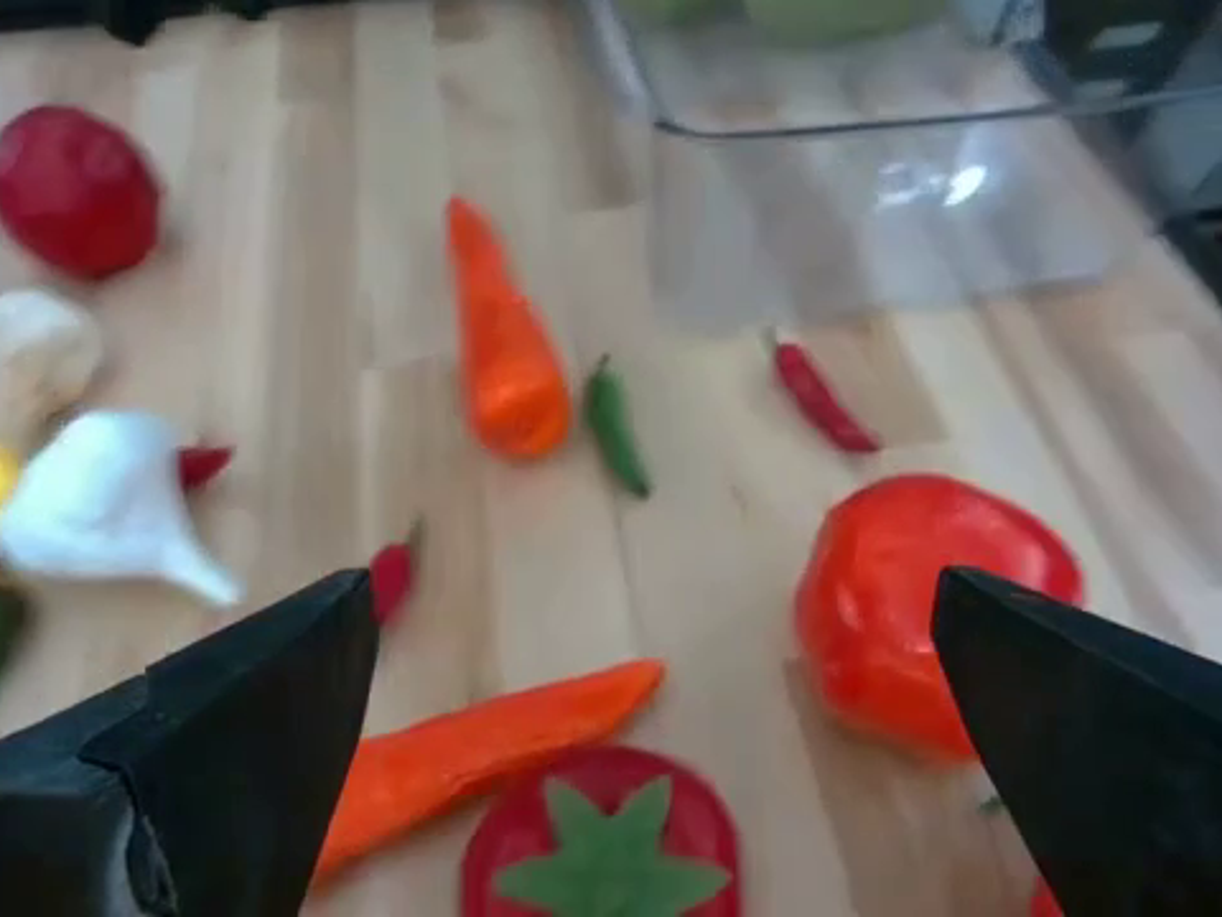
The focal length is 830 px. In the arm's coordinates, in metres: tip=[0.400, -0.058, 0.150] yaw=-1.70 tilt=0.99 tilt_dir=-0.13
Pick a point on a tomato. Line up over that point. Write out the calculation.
Tomato: at (604, 841)
Going straight down, the gripper lands at: (628, 796)
Error right in the picture: about -0.005 m
Error up in the picture: about -0.009 m
Picture right, in the arm's axes = (cos(yaw), sin(yaw)) = (cos(-1.70), sin(-1.70)) = (-0.129, -0.992)
Picture up, in the arm's axes = (-sin(yaw), cos(yaw)) = (0.992, -0.129)
Move = error right * picture right + error up * picture up = -0.005 * (-0.129, -0.992) + (-0.009) * (0.992, -0.129) = (-0.008, 0.006) m
Target = tip + move = (0.400, -0.058) + (-0.008, 0.006) = (0.392, -0.052) m
Length of the move = sqrt((-0.008)^2 + 0.006^2) = 0.010 m
Lined up before the move (within 0.02 m)? 0.010 < 0.02, so yes
